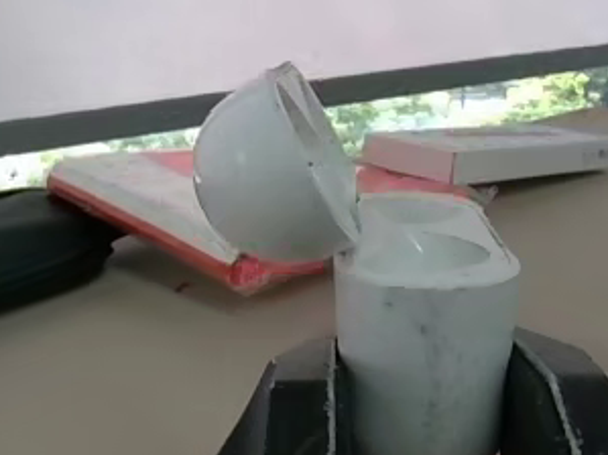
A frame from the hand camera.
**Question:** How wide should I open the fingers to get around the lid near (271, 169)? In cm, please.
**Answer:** 1.7 centimetres

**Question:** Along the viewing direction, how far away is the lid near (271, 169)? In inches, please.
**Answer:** Estimated at 3.1 inches.

